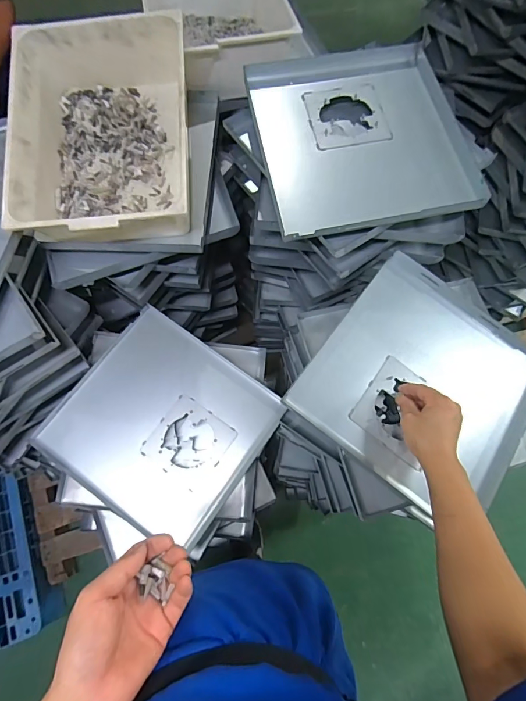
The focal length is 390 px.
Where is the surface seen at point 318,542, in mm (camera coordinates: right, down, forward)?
(177, 613, 1237)

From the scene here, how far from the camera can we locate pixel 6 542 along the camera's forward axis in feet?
3.527

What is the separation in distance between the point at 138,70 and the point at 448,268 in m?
0.985

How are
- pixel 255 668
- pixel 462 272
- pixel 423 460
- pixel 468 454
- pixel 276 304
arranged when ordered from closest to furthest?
pixel 255 668
pixel 423 460
pixel 468 454
pixel 276 304
pixel 462 272

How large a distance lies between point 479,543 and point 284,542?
929 mm

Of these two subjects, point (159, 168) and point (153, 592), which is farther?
point (159, 168)

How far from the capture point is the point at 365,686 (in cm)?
110.4

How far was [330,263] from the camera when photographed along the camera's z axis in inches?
25.91

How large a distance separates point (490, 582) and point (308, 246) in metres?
0.524

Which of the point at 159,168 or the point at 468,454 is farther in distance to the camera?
the point at 159,168

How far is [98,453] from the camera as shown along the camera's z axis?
0.692 meters

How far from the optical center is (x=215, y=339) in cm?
129.1

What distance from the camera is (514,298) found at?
116.3cm

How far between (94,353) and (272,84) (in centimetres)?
58.9

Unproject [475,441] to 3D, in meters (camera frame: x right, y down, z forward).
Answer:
(0.340, 0.146, 0.623)

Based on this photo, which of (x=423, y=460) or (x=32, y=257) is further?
(x=32, y=257)

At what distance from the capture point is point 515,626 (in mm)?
360

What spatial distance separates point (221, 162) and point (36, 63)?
13.37 inches

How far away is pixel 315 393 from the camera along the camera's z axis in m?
0.579

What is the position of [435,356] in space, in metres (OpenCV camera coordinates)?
(0.286, 0.010, 0.642)

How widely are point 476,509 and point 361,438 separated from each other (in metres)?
0.171

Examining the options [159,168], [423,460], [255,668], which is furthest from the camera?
[159,168]

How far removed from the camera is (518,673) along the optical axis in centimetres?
33.4
